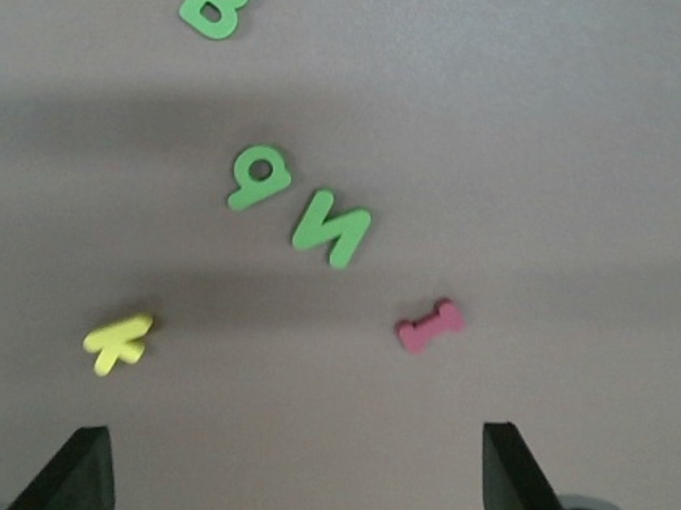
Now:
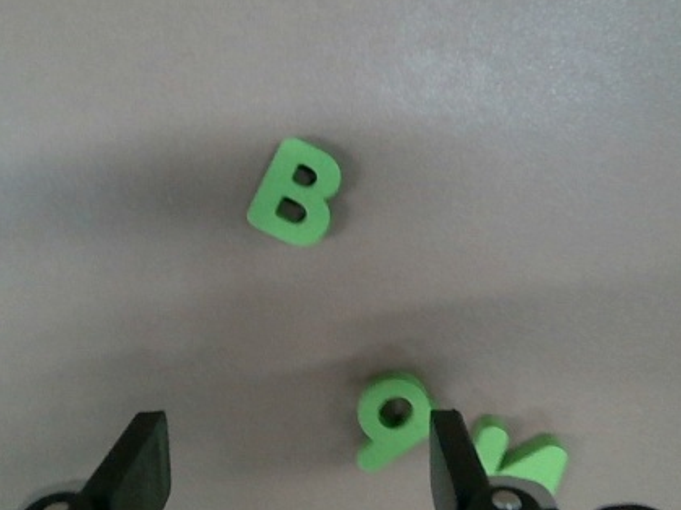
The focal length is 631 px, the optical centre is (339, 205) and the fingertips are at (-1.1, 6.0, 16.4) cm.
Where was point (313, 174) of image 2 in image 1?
out of view
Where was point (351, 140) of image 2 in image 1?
out of view
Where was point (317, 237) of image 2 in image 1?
[227, 35]
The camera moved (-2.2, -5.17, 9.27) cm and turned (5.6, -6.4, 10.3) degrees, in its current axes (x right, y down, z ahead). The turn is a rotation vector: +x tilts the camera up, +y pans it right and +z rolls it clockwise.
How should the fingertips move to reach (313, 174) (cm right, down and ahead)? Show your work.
In image 1: out of view, so can't triangulate
Estimated depth ≈ 20.1 cm
Right of the camera = (x − centre x) × depth ÷ focal length = (313 − 339) × 20.1 ÷ 631 = -0.8 cm
Down from the camera = (y − centre y) × depth ÷ focal length = (174 − 205) × 20.1 ÷ 631 = -1.0 cm
From the fingertips = (right, down, depth) − fingertips = (-0.8, -1.0, 20.1) − (-1.1, 6.0, 16.4) = (0.3, -7.0, 3.7) cm
If I closed now, would that point be between the fingertips? no
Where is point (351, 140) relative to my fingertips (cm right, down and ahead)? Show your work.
In image 1: out of view, so can't triangulate
Estimated depth ≈ 20.1 cm
Right of the camera = (x − centre x) × depth ÷ focal length = (351 − 339) × 20.1 ÷ 631 = 0.4 cm
Down from the camera = (y − centre y) × depth ÷ focal length = (140 − 205) × 20.1 ÷ 631 = -2.1 cm
From the fingertips = (right, down, depth) − fingertips = (0.4, -2.1, 20.1) − (-1.1, 6.0, 16.4) = (1.5, -8.1, 3.7) cm
If I closed now, would that point be between the fingertips? no
